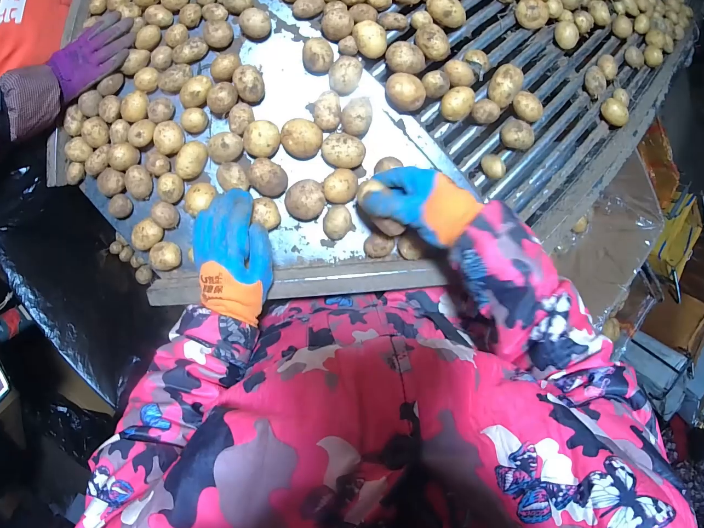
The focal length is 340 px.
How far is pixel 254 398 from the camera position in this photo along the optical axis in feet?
0.696

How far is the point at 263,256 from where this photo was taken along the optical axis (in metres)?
0.380

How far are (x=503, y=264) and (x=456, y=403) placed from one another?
16.9 centimetres

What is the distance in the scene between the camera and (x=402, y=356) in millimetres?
213

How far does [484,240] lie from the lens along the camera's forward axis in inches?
12.40

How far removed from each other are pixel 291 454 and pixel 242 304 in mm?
251

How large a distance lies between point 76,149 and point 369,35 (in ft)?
1.512

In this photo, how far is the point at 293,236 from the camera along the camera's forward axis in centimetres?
47.1

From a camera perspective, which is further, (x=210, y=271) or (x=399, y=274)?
(x=399, y=274)

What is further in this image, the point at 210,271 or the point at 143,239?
the point at 143,239

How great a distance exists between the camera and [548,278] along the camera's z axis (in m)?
0.291

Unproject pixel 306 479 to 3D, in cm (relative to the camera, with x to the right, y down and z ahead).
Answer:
(-2.0, 10.7, 14.2)

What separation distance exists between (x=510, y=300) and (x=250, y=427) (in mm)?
257

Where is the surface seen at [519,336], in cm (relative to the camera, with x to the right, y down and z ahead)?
(16.7, 7.0, 30.1)

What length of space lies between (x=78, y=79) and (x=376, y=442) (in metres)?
0.559

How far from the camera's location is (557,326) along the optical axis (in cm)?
27.4

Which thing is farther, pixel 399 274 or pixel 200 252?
pixel 399 274

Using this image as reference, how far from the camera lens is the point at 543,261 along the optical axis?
0.965ft

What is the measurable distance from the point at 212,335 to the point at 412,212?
0.258 meters

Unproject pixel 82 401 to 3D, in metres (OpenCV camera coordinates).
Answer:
(-0.979, 0.509, 0.867)

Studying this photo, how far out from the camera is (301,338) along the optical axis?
1.269 ft
